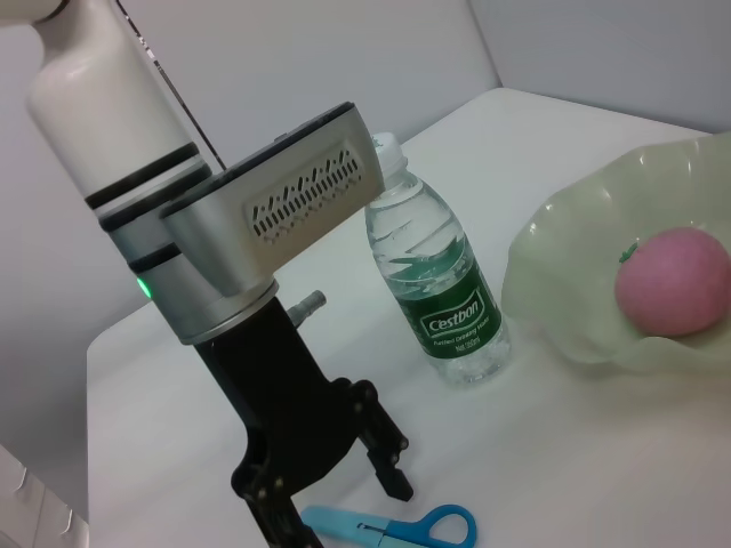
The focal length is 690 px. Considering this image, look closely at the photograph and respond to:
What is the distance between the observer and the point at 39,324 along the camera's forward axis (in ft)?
2.63

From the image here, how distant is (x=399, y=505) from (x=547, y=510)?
0.09 meters

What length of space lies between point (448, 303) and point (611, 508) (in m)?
0.15

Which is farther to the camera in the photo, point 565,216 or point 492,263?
point 492,263

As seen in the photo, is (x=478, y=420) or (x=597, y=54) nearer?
(x=478, y=420)

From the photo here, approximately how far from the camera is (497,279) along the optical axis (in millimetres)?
561

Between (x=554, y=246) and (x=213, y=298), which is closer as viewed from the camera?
(x=213, y=298)

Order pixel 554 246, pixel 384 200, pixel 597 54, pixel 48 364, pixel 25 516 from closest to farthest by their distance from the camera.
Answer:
pixel 384 200, pixel 554 246, pixel 597 54, pixel 48 364, pixel 25 516

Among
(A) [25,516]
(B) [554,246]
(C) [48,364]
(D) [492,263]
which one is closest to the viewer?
(B) [554,246]

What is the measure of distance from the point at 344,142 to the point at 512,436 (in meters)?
0.21

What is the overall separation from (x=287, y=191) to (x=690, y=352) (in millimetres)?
210

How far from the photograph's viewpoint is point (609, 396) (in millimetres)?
416

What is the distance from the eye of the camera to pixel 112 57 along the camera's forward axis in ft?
0.98

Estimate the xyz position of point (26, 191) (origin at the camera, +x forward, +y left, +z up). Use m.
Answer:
(0.745, 0.369, 0.090)

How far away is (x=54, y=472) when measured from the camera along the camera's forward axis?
88.1cm

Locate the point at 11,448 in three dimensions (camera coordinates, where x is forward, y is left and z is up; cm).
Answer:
(84.9, 43.9, -21.0)

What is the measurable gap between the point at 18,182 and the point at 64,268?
0.11 m

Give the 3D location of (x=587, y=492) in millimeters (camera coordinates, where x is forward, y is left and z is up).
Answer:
(371, -114, -116)

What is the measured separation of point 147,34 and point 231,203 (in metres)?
0.55

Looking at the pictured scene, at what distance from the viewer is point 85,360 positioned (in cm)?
83.8

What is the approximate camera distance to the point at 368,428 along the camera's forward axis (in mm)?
377

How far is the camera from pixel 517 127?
0.77 metres

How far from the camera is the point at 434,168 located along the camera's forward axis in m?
0.78
